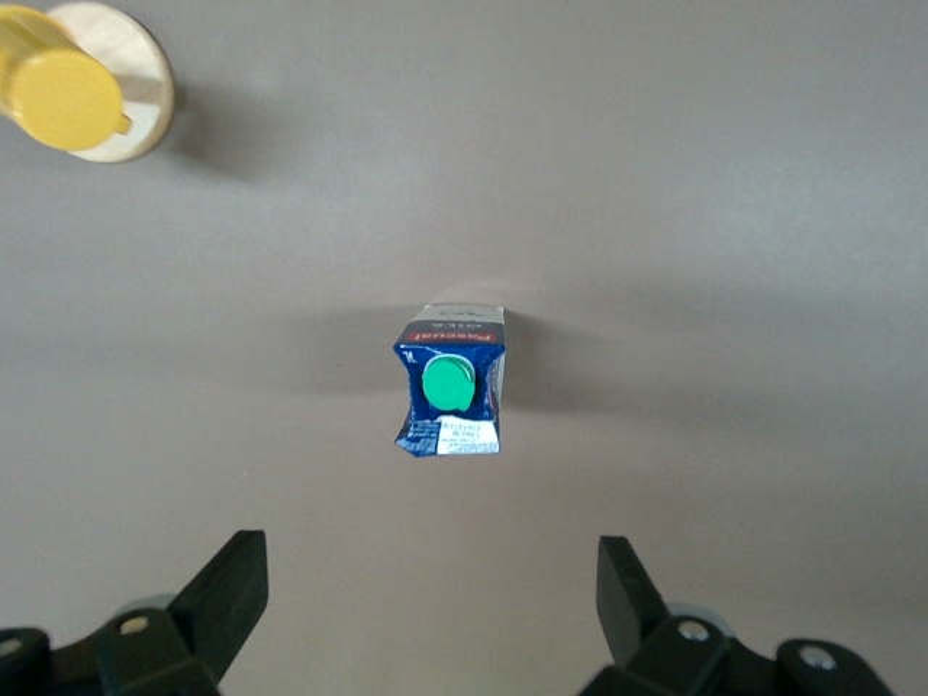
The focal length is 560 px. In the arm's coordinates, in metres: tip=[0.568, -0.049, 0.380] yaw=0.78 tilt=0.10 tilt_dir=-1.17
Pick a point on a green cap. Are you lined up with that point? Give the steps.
Green cap: pixel (450, 377)
Where the gripper would land: (462, 403)
Offset right in the image ≈ -0.007 m
Offset up in the image ≈ 0.016 m
Image right, in the arm's axes = (cos(yaw), sin(yaw)) = (cos(0.78), sin(0.78)) = (0.711, 0.703)
Image up, in the arm's axes = (-sin(yaw), cos(yaw)) = (-0.703, 0.711)
Move = offset right × image right + offset up × image up = -0.007 × (0.711, 0.703) + 0.016 × (-0.703, 0.711) = (-0.016, 0.006) m
Goal = tip + move = (0.568, -0.049) + (-0.016, 0.006) = (0.552, -0.043) m
Length of the move = √((-0.016)² + 0.006²) = 0.017 m
Lined up (within 0.02 m)? 0.017 < 0.02, so yes
